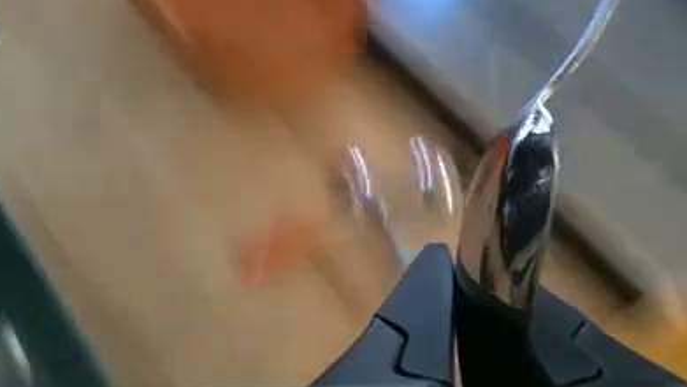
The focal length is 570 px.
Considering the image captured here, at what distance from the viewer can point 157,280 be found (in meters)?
0.322

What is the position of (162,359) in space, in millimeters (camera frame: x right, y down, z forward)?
(-88, 82, 298)

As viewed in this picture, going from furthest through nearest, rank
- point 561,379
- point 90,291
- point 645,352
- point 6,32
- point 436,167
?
point 6,32, point 436,167, point 90,291, point 645,352, point 561,379

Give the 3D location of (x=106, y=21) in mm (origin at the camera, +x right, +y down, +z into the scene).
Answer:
(-170, -125, 434)

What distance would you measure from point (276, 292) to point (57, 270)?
0.372ft

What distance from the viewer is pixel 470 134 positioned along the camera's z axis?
394 millimetres

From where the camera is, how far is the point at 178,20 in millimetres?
355

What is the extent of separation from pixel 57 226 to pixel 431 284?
0.989ft

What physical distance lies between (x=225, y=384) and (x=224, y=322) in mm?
32

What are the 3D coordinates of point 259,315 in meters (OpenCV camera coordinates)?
(-0.043, 0.065, 0.315)

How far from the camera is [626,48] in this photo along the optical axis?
1903mm

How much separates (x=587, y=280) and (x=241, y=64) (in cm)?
26.4

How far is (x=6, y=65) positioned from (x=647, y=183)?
5.183ft

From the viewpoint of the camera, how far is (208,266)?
0.329 m

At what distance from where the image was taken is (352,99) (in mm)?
416

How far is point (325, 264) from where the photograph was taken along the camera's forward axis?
336 mm

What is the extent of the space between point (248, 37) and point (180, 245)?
0.135m

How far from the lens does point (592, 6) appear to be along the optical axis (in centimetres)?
202.8

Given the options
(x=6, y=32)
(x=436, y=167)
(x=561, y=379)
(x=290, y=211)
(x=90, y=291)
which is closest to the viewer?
(x=561, y=379)

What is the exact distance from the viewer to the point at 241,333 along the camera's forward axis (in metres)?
0.309

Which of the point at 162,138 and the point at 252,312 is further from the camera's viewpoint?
the point at 162,138

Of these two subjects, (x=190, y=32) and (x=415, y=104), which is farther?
(x=415, y=104)

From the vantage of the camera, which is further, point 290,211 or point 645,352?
point 290,211
